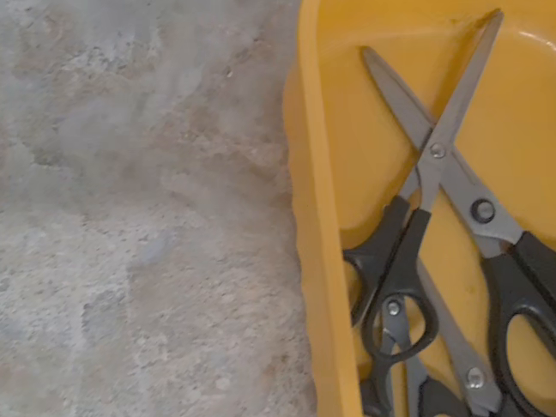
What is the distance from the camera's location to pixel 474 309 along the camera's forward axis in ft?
0.82

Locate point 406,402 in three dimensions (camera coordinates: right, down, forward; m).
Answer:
(0.048, 0.072, 0.235)

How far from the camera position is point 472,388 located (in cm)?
23.9

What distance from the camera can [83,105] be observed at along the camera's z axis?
0.23 metres

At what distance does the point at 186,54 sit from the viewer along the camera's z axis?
0.801 ft

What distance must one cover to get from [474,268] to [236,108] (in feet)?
0.39

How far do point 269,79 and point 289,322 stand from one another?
0.10 metres

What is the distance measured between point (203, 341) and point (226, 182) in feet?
0.20

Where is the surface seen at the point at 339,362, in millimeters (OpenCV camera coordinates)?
(16, 41, 168)

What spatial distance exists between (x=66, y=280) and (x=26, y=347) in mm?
28

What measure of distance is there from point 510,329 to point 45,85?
0.702ft

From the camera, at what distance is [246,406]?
0.23 m

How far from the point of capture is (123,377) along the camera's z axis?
0.21 metres

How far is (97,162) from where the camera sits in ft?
0.74

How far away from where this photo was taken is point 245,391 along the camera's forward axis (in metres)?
0.23

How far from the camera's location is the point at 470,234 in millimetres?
255

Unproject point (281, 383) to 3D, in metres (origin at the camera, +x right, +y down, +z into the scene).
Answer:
(0.000, 0.065, 0.229)
